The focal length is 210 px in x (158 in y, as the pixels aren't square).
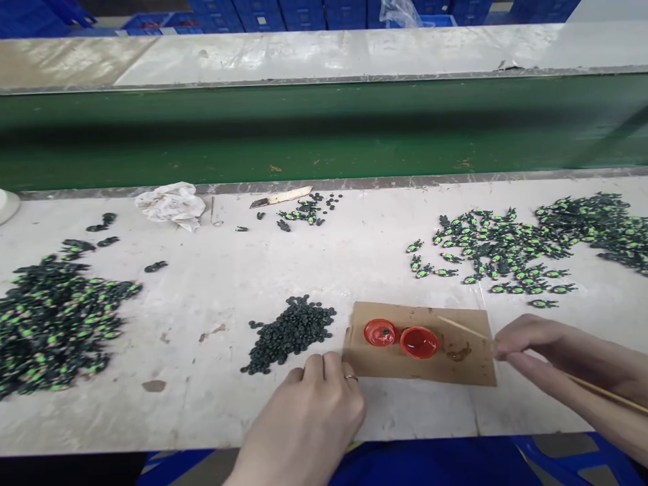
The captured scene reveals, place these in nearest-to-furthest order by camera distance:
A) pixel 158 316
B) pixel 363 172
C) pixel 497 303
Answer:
pixel 497 303
pixel 158 316
pixel 363 172

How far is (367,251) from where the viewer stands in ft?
0.96

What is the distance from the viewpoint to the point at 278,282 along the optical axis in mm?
299

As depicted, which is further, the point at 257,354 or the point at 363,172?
the point at 363,172

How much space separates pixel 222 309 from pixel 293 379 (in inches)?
6.26

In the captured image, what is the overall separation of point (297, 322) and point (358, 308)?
76 millimetres

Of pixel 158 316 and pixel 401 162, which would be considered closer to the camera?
pixel 158 316

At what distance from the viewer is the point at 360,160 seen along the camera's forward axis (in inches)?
15.03

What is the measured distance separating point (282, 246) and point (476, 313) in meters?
0.28

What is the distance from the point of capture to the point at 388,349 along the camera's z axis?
23.0 centimetres

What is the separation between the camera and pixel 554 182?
29.2 cm

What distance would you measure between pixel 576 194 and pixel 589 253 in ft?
0.44

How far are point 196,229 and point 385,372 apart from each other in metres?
0.36

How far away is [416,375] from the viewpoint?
0.706 ft

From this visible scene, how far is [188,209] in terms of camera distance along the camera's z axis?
0.36 meters

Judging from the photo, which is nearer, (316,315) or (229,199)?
(316,315)

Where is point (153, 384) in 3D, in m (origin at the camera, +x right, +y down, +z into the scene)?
(-0.187, 0.210, 0.270)

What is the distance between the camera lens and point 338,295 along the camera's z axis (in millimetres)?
274

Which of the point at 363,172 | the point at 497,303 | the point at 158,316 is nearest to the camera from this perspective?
the point at 497,303

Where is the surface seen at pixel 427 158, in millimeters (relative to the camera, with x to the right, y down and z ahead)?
(195, -210, 368)

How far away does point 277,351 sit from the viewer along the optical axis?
25.3 cm

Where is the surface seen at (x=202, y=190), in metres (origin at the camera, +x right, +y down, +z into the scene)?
(-0.201, -0.117, 0.394)

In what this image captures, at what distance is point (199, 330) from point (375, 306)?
22.0 centimetres
